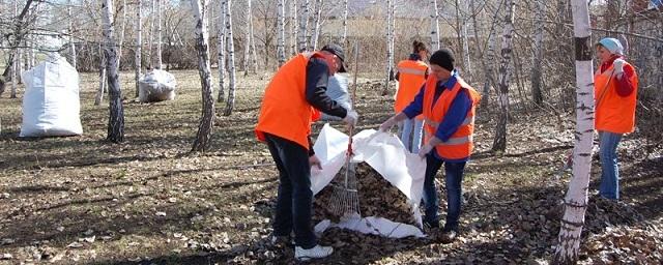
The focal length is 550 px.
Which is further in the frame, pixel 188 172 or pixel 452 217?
pixel 188 172

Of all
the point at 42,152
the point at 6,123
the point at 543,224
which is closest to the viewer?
the point at 543,224

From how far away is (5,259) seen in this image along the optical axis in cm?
414

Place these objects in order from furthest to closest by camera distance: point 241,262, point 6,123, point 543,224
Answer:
point 6,123, point 543,224, point 241,262

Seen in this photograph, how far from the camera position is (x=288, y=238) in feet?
14.6

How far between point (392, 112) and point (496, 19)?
5224 millimetres

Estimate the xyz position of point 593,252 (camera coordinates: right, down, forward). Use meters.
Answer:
(2.08, 0.95, 4.39)

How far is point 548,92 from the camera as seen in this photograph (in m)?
12.4

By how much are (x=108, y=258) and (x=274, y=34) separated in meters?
33.1

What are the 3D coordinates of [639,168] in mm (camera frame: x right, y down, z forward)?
(4189, 486, 7496)

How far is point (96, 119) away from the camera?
11945 millimetres

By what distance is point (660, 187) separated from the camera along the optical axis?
6637 mm

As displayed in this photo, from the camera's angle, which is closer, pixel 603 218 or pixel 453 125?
pixel 453 125

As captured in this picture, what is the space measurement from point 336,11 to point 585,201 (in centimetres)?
3677

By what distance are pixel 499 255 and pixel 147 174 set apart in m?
4.24

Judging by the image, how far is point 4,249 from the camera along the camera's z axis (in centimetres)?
432

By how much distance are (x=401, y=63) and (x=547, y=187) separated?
7.68 ft

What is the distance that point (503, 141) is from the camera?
27.5ft

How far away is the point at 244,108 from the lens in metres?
14.0

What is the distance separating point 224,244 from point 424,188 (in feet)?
5.81

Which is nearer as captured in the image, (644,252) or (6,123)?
(644,252)

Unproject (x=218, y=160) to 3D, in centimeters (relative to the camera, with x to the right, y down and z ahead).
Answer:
(-156, 39, 757)

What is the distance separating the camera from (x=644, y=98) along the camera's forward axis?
878cm
